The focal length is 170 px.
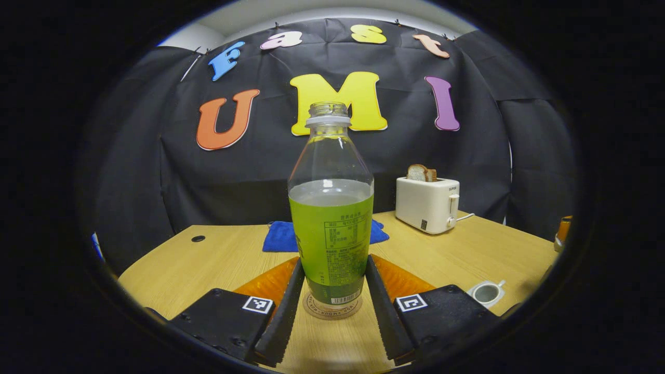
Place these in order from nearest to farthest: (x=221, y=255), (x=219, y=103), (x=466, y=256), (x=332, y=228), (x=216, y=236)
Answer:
1. (x=332, y=228)
2. (x=466, y=256)
3. (x=221, y=255)
4. (x=216, y=236)
5. (x=219, y=103)

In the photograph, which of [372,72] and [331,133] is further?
[372,72]

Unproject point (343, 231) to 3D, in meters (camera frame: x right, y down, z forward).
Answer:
(0.006, 0.027, 0.094)

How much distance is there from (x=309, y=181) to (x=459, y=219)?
566 millimetres

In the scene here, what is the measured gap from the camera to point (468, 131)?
0.542 meters

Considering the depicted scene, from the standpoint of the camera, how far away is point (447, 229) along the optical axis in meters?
0.364

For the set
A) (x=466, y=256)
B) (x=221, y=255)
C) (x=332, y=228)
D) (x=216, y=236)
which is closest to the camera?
(x=332, y=228)

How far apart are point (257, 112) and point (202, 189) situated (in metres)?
0.391

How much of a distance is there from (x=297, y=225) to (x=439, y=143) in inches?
27.78

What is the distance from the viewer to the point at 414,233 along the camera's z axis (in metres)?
0.402

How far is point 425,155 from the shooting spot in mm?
571

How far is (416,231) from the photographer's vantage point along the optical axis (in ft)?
1.346

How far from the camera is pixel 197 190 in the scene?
497 millimetres

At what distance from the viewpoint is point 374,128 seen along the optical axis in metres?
0.532

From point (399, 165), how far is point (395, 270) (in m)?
0.519

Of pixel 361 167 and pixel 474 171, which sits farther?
pixel 474 171

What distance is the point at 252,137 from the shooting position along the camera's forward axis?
510 millimetres

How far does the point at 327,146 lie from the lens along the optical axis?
10.0cm

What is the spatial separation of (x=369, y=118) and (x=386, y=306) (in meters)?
0.593

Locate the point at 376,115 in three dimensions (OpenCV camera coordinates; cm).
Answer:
(15.8, -30.6, 52.8)

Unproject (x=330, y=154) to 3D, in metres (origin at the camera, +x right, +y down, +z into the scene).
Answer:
(-0.001, -0.025, 0.098)

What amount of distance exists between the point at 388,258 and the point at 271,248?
271mm

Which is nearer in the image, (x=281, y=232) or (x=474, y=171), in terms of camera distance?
(x=281, y=232)
